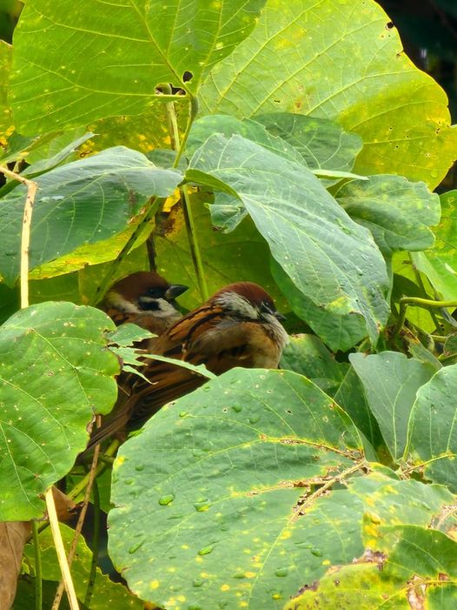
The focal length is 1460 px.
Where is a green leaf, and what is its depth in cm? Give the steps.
Location: (226, 487)
Endpoints: (130, 586), (320, 390)
Size in the image = sqrt((320 - 130)**2 + (586 - 390)**2) = 273 px
True size ~ 12.1 cm
Depth = focal length * true size / size in the image = 1460 * 12.1 / 273 = 64.7 cm
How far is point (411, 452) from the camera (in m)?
0.689
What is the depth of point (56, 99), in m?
0.744
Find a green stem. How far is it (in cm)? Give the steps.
Location: (185, 192)
Endpoints: (171, 103), (204, 300)
Size in the image = sqrt((204 - 171)**2 + (300 - 103)**2) = 200 px
True size ~ 11.7 cm
Depth = focal length * true size / size in the image = 1460 * 11.7 / 200 = 85.4 cm
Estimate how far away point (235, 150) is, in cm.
77.1
